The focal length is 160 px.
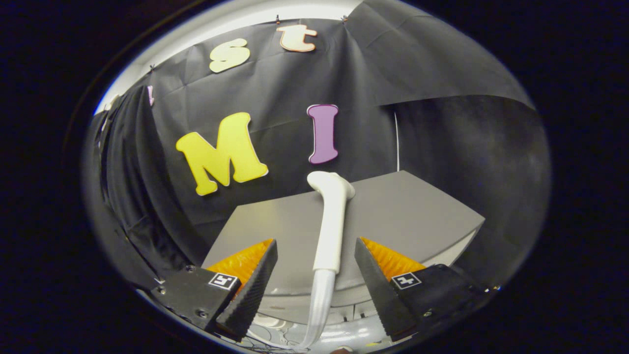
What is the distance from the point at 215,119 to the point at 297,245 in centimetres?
59.6

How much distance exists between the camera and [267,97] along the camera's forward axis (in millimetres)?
527

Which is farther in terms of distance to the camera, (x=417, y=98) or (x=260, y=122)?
(x=260, y=122)

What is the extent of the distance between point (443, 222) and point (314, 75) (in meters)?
0.720

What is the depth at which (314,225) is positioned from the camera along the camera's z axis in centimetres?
29.6

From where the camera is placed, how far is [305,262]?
8.12 inches

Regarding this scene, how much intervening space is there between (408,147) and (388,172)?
0.621 feet

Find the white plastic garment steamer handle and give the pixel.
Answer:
(330,231)

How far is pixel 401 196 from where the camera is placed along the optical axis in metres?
0.318

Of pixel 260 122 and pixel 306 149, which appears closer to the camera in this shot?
pixel 260 122

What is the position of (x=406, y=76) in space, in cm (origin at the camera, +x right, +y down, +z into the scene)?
(29.7, -40.0, 35.6)

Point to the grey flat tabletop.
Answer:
(408, 216)

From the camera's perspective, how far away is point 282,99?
54.7cm

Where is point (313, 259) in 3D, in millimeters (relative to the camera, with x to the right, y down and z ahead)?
(-8, 137, 210)

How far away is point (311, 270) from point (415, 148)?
0.632m

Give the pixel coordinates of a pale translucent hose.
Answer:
(319, 309)

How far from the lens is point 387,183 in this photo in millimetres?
394

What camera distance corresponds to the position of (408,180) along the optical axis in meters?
0.383

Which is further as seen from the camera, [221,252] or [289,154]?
[289,154]

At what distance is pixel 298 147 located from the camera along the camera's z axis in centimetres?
64.1
